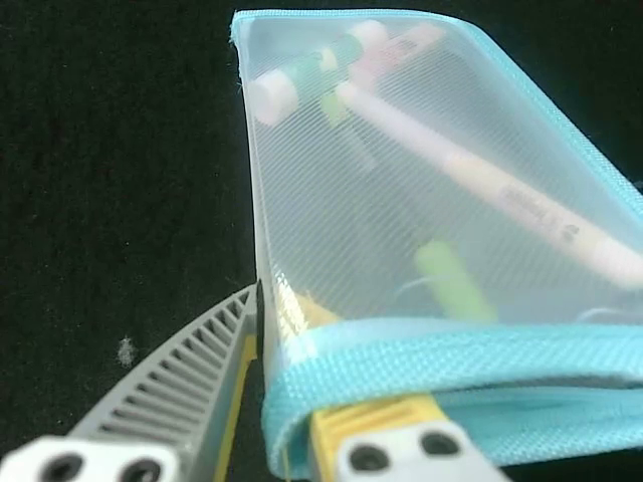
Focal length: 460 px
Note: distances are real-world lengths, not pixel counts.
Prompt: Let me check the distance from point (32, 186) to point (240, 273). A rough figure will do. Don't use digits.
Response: eleven centimetres

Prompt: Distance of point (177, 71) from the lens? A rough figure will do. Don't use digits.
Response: twenty-four centimetres

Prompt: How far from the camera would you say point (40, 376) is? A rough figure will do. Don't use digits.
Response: twenty-two centimetres

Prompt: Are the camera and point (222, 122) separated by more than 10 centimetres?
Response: yes

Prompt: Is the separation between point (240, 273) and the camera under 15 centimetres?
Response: no

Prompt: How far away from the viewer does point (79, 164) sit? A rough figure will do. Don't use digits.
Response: twenty-three centimetres

